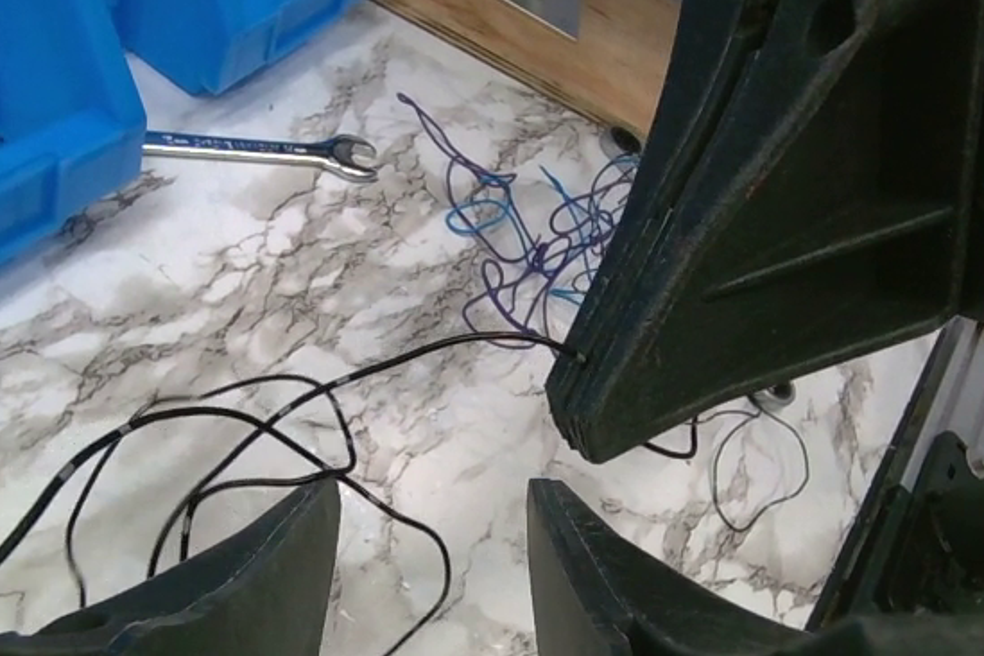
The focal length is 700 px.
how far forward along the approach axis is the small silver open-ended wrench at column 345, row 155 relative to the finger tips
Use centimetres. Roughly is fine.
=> 26 centimetres
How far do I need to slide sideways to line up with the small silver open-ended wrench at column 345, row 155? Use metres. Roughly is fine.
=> 0.06 metres to the left
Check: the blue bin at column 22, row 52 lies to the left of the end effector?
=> yes
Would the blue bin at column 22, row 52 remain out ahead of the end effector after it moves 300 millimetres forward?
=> no
